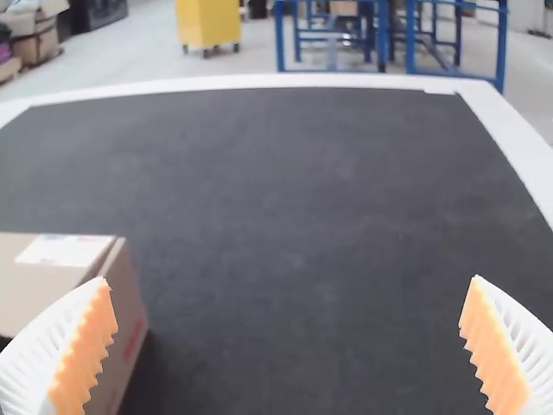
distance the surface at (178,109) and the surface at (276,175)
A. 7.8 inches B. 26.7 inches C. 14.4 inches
C
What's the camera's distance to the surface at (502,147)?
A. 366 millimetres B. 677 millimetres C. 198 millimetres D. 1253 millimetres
B
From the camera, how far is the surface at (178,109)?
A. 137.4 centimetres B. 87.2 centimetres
B
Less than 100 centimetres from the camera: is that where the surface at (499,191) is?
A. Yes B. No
A
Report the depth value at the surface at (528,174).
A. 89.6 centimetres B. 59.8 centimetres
B
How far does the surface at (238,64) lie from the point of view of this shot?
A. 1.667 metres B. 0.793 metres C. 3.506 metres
C
